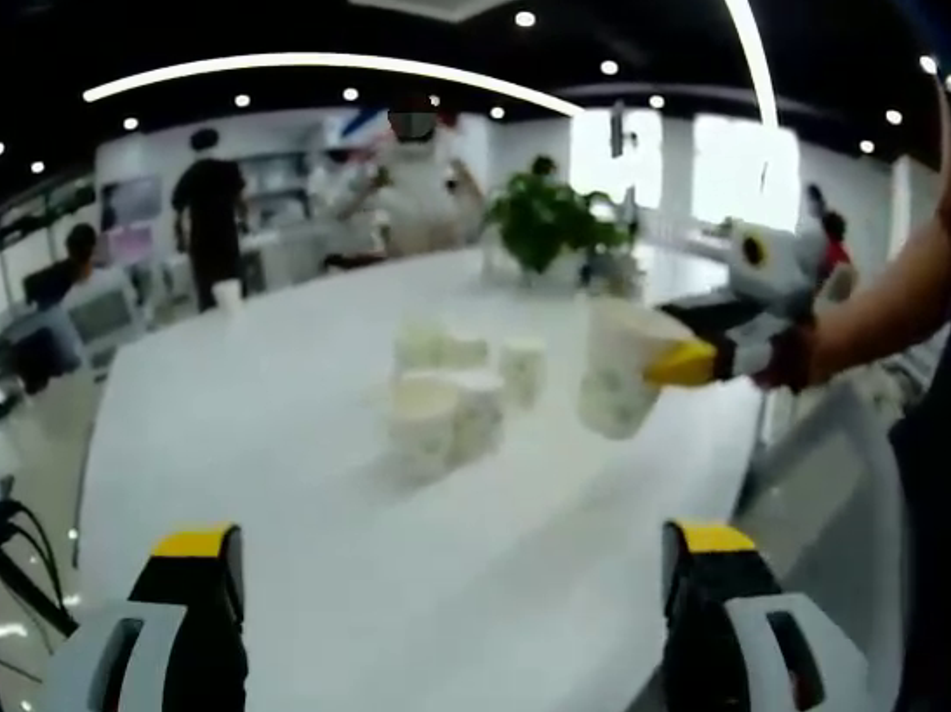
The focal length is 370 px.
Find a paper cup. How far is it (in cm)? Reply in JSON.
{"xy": [423, 403], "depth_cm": 35.6}
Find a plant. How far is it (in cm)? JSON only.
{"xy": [546, 221], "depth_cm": 81.0}
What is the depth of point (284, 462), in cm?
38.2
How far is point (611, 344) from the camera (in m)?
0.214
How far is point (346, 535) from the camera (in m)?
0.296
